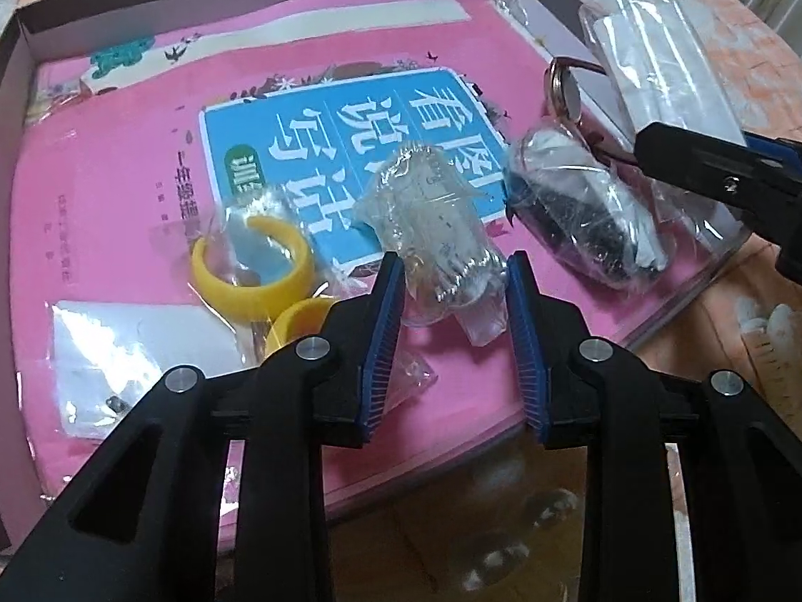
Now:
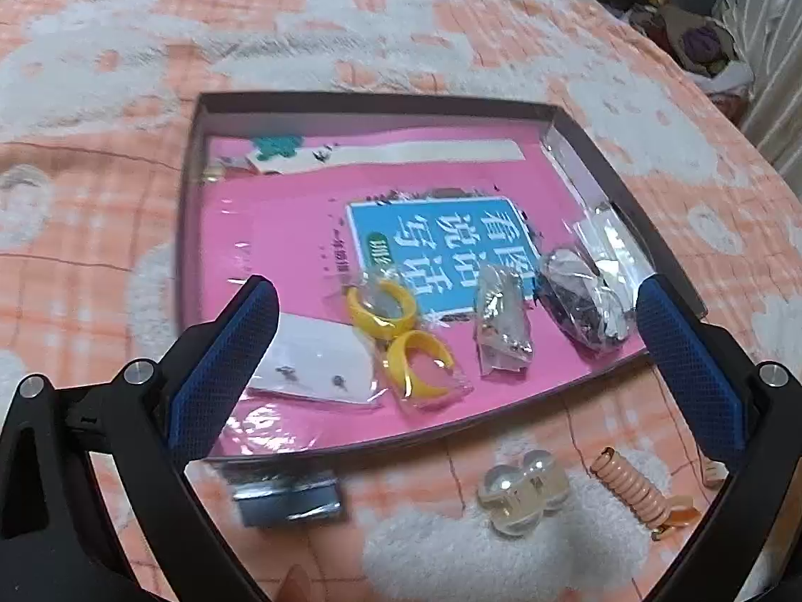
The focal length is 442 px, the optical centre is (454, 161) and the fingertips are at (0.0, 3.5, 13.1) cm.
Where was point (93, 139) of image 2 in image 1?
out of view
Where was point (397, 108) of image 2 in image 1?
out of view
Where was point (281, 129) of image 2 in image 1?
[126, 31]
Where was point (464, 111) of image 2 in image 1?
out of view
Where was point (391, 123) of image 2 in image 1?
out of view
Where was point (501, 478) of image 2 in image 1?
[489, 556]
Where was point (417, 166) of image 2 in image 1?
[310, 42]
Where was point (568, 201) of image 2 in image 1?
[538, 67]
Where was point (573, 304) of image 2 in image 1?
[573, 217]
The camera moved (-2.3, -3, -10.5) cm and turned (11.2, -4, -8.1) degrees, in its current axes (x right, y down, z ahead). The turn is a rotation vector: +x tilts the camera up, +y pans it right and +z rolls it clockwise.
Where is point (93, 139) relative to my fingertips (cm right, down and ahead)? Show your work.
Same point in image 1: out of view, so can't triangulate
Depth ≈ 22.0 cm
Right of the camera ≈ -24.0 cm
Down from the camera ≈ -1.5 cm
From the fingertips = (right, down, depth) - fingertips = (-24.0, -1.5, 22.0) - (0.0, 3.5, 13.1) = (-24.0, -5.0, 8.9) cm
Between the fingers? no
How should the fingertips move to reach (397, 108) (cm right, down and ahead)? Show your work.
Same point in image 1: out of view, so can't triangulate
Depth ≈ 33.1 cm
Right of the camera = (x - centre x) × depth / focal length = (397 - 454) × 33.1 / 442 = -4.3 cm
Down from the camera = (y - centre y) × depth / focal length = (108 - 161) × 33.1 / 442 = -4.0 cm
From the fingertips = (right, down, depth) - fingertips = (-4.3, -4.0, 33.1) - (0.0, 3.5, 13.1) = (-4.3, -7.5, 20.0) cm
Between the fingers? no
